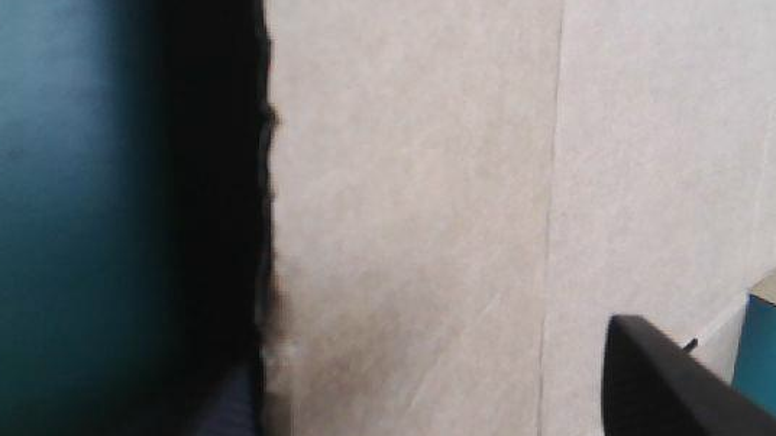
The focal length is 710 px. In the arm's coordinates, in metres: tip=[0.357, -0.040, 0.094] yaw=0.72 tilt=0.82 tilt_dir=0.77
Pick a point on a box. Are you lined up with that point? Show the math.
Box: pixel (413, 161)
Where the gripper would land if it went straight down: (385, 342)
Offset right in the image: about 0.008 m
Offset up in the image: about 0.032 m
Image right, in the arm's axes = (cos(yaw), sin(yaw)) = (cos(0.72), sin(0.72)) = (0.752, 0.659)
Image up, in the arm's axes = (-sin(yaw), cos(yaw)) = (-0.659, 0.752)
Move = offset right * image right + offset up * image up = 0.008 * (0.752, 0.659) + 0.032 * (-0.659, 0.752) = (-0.015, 0.029) m
New position = tip + move = (0.357, -0.040) + (-0.015, 0.029) = (0.342, -0.011) m
Distance to move = sqrt((-0.015)^2 + 0.029^2) = 0.033 m
Lined up (within 0.02 m)? 0.033 >= 0.02, so no
